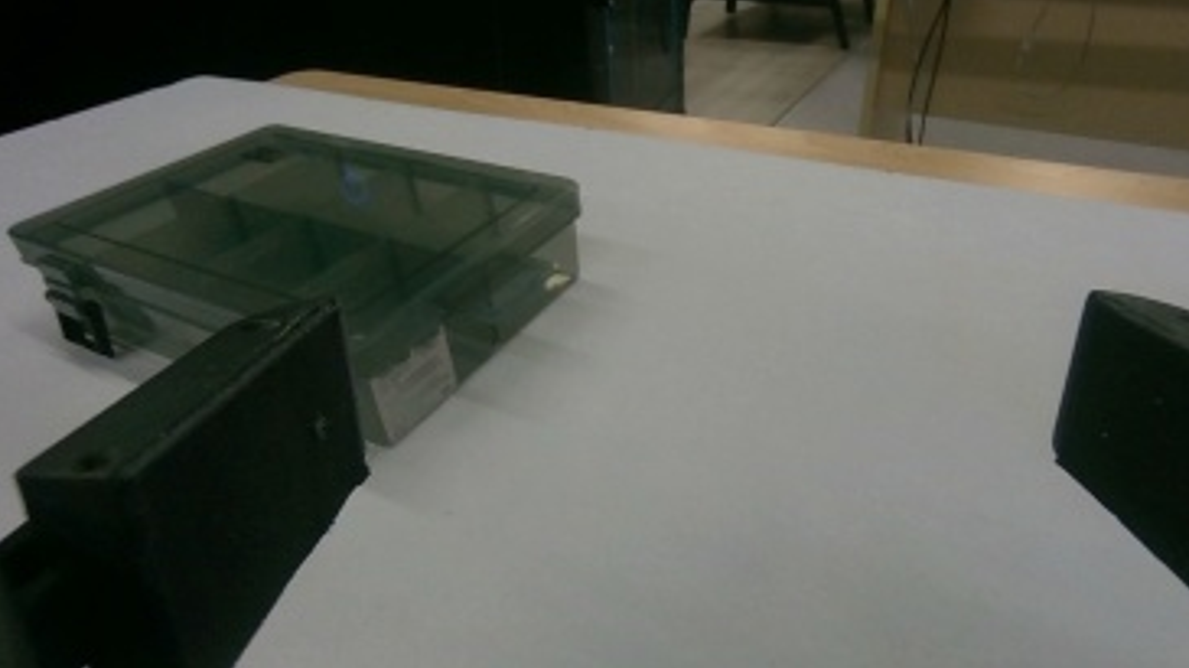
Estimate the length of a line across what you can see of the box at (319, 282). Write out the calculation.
Physical size ≈ 21.4 cm
Edge pixels: (15, 227), (527, 320)
Size in pixels = √((527 − 15)² + (320 − 227)²) = 520 px
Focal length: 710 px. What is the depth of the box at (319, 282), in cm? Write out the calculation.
Distance = focal length × physical size / size in pixels = 710 × 21.4 / 520 = 29.2 cm
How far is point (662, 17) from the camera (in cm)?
206.2
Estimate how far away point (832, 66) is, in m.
2.975
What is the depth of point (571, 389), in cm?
26.7
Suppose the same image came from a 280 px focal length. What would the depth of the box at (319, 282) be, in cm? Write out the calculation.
Distance = focal length × physical size / size in pixels = 280 × 21.4 / 520 = 11.5 cm
